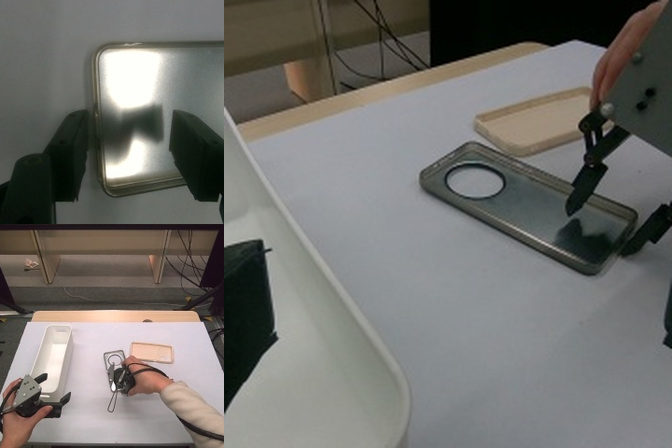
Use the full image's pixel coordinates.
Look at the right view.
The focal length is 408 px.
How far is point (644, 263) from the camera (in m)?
0.29
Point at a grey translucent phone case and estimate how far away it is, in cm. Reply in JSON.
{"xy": [526, 203], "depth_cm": 33.9}
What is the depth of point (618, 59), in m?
0.23
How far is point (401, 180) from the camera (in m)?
0.37
